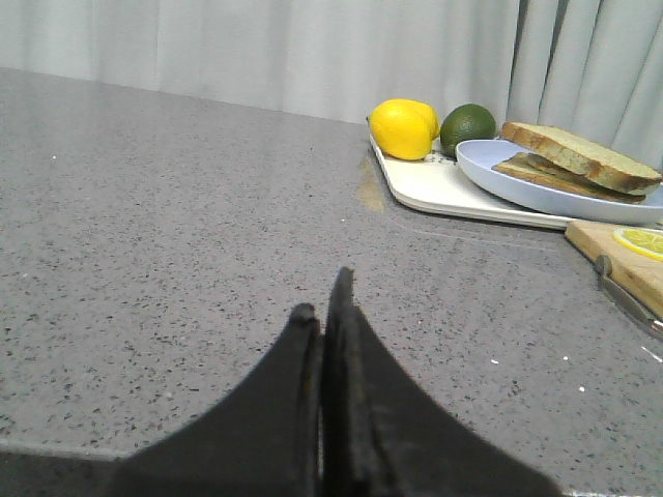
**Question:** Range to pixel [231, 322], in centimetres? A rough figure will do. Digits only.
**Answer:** 26

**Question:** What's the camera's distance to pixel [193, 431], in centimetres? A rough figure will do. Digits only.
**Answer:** 7

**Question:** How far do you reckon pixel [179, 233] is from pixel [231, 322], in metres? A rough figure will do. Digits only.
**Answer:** 0.11

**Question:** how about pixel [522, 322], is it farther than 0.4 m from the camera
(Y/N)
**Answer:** N

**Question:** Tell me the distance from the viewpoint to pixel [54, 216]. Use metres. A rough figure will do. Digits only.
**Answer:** 0.34

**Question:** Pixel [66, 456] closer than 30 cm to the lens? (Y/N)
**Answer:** Y

